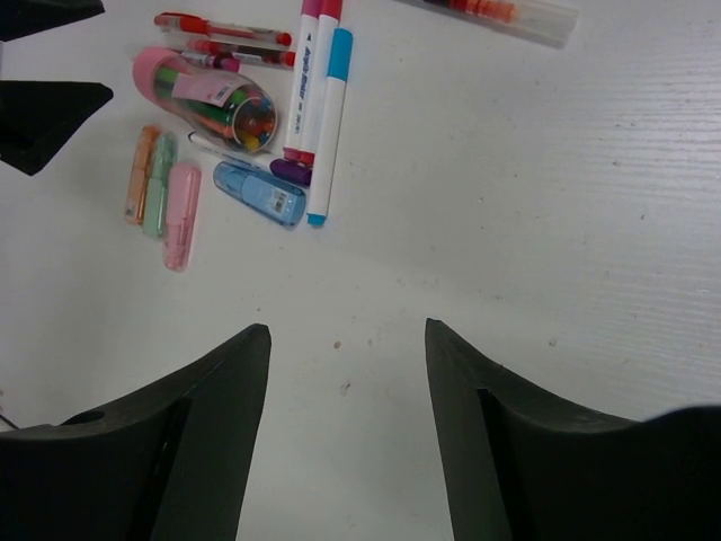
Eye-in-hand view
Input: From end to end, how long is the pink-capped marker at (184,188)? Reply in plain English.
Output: 3.3 inches end to end.
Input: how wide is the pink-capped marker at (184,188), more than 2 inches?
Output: no
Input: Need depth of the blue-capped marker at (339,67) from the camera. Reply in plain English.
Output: 10.8 inches, roughly.
